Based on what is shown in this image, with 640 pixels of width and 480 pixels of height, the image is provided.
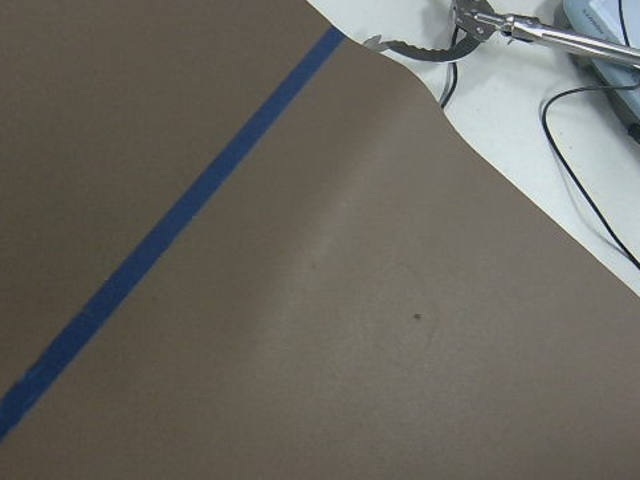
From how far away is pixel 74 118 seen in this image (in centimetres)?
25.7

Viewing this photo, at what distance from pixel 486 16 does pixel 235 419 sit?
0.438 m

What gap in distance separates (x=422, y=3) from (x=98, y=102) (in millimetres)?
382

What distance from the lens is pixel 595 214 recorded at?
571 millimetres

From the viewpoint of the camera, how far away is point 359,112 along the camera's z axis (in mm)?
333

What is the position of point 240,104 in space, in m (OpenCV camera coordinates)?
(-0.039, -0.066, 0.299)

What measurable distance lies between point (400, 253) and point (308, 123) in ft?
0.266

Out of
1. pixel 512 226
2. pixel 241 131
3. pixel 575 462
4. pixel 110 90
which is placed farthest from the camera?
pixel 512 226

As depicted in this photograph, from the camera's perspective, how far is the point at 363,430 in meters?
0.270

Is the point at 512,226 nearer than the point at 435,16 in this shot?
Yes

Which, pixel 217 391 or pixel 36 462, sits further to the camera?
pixel 217 391

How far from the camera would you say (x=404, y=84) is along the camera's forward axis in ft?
1.165

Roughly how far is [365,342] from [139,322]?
10.3 cm

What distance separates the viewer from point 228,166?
0.931 feet

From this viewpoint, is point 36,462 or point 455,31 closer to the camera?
point 36,462

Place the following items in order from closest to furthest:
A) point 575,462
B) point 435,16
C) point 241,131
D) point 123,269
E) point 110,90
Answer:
point 123,269, point 110,90, point 241,131, point 575,462, point 435,16

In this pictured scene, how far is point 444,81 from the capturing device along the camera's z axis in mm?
538

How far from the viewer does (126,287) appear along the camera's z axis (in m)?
0.243

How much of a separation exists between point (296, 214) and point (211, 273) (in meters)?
0.053

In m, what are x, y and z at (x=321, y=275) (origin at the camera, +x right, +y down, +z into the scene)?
(0.001, 0.016, 0.287)

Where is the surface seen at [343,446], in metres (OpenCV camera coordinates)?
(0.010, 0.088, 0.263)

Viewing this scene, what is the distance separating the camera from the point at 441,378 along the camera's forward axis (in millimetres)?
299

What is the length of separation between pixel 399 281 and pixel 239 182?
93mm
